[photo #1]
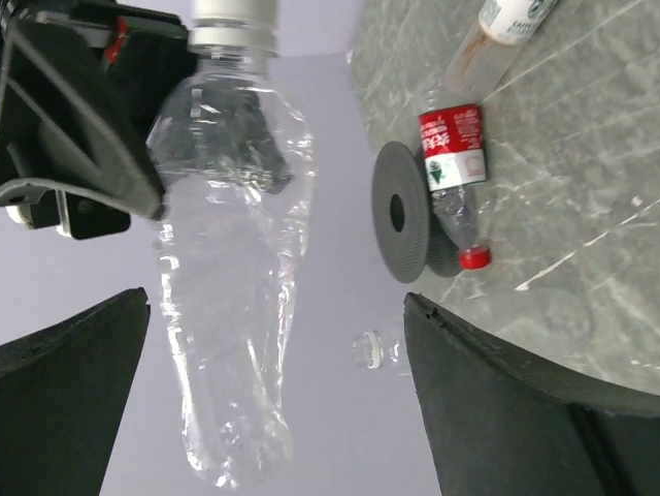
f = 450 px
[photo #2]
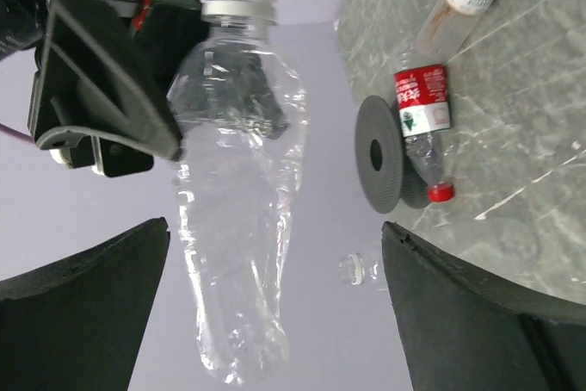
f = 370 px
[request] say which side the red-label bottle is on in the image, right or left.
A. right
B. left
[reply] A
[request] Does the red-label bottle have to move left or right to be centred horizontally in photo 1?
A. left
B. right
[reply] A
